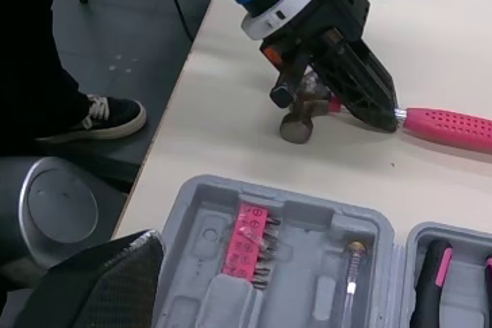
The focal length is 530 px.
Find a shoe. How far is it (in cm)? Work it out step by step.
Position in the image: (112, 119)
Endpoints: (90, 95), (93, 139)
Span in the image = sqrt((93 - 90)**2 + (139 - 95)**2) = 44 px
Real span ~ 9.5 cm
Distance = focal length * real span / span in the image = 530 * 9.5 / 44 = 114.4 cm
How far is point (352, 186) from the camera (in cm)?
32.7
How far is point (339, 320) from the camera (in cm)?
25.9
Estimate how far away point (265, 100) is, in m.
0.36
